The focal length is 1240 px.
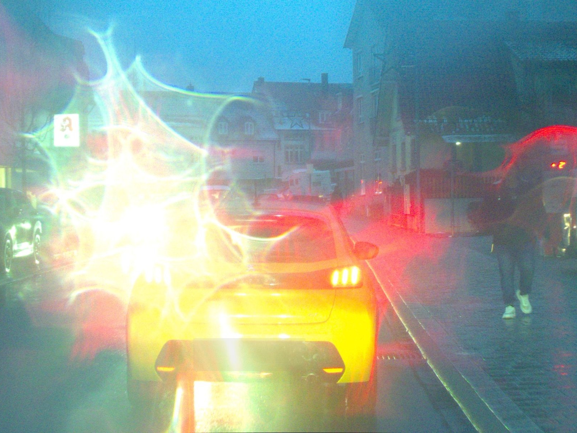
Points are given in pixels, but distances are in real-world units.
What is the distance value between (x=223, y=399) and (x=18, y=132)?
22260 mm

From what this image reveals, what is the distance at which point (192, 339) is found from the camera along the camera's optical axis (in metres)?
7.65

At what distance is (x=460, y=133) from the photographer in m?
52.5

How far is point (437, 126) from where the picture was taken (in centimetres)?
5273

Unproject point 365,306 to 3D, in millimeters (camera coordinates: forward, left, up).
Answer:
(7788, -485, -563)

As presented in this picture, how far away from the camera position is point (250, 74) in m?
7.55

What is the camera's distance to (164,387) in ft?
25.1

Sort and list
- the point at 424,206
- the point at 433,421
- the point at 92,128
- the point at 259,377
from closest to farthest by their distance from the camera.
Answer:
the point at 259,377 < the point at 433,421 < the point at 424,206 < the point at 92,128

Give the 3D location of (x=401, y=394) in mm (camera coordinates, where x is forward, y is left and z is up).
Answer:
(9325, -853, -1333)

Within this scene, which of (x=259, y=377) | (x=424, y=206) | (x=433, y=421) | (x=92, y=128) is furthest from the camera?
(x=92, y=128)

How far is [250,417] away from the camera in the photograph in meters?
7.58

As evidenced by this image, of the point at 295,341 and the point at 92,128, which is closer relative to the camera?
the point at 295,341

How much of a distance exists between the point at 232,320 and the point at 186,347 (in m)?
0.33

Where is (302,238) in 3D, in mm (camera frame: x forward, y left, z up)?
(7798, -85, -136)

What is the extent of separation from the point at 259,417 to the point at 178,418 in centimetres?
51

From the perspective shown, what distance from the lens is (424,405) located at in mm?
8786

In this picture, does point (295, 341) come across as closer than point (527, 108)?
Yes

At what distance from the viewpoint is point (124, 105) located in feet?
159

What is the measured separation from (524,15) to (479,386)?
189 ft

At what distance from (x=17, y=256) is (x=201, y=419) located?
16.3m

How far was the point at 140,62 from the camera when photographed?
48.5 meters

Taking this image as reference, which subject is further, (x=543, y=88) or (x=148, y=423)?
(x=543, y=88)

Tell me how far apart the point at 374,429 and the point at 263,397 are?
31.3 inches
